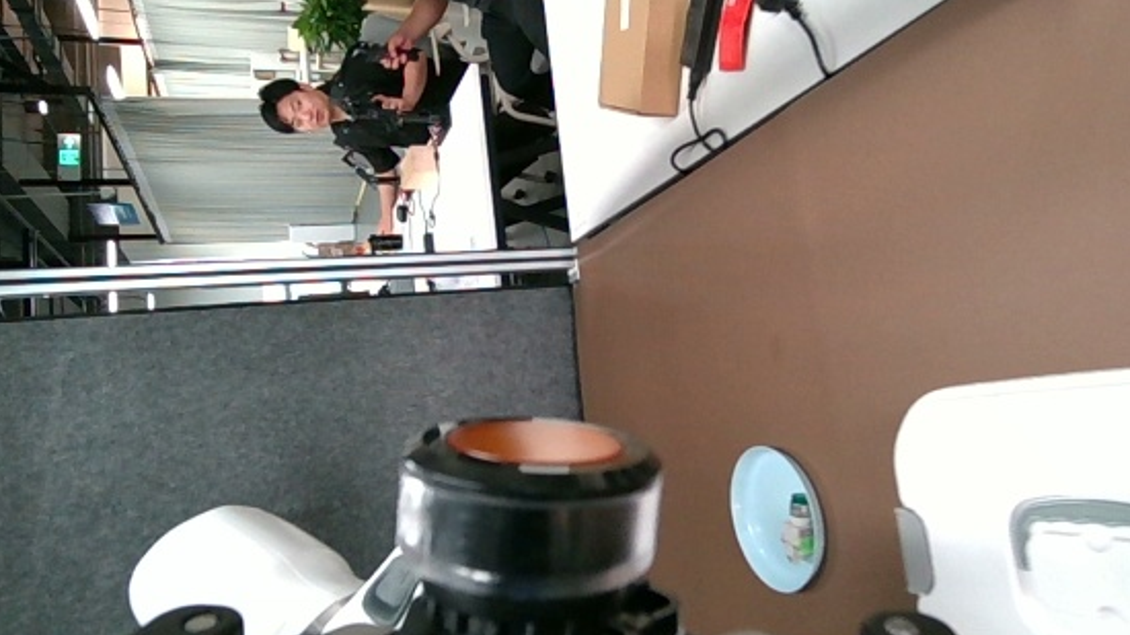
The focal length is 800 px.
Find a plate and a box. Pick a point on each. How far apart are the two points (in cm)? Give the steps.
Plate: at (769, 477), depth ≈ 102.5 cm
Box: at (646, 5), depth ≈ 116.4 cm
Offset across the image ≈ 67.9 cm
Depth offset = 116.4 - 102.5 = 13.9 cm
Straight-line distance = √(offset across the image² + depth offset²) = √(67.9² + 13.9²) = 69.3 cm
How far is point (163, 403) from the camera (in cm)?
138.6
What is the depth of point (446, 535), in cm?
10.6
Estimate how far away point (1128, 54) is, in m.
0.59
